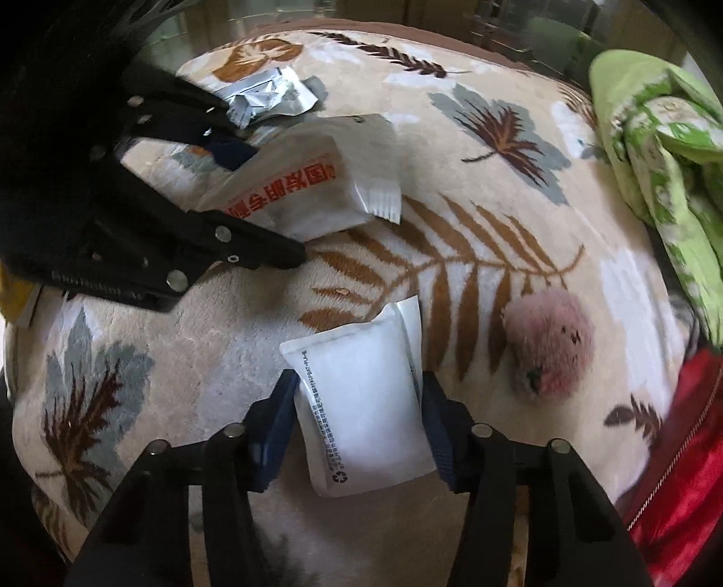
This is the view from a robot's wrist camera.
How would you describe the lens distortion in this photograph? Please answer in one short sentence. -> The photograph shows the curved, wide-angle distortion typical of a fisheye lens.
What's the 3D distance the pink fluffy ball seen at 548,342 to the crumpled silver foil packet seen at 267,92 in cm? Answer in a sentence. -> From the pink fluffy ball seen at 548,342 to the crumpled silver foil packet seen at 267,92 it is 23.9 centimeters.
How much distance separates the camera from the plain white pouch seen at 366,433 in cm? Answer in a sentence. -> Measured from the camera, the plain white pouch seen at 366,433 is 10.4 centimeters away.
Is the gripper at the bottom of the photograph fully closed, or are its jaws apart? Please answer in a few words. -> Jaws apart, around a pouch.
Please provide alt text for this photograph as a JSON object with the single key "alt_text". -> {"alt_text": "Black gripper jaws on either side of a white pouch on a leaf-patterned fabric surface, with another gripper at a packet bearing red lettering and a pink fluffy object nearby."}
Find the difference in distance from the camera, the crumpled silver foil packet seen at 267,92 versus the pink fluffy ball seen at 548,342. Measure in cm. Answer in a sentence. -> Taking the pink fluffy ball seen at 548,342 as the reference, the crumpled silver foil packet seen at 267,92 is farther away by 5.3 centimeters.
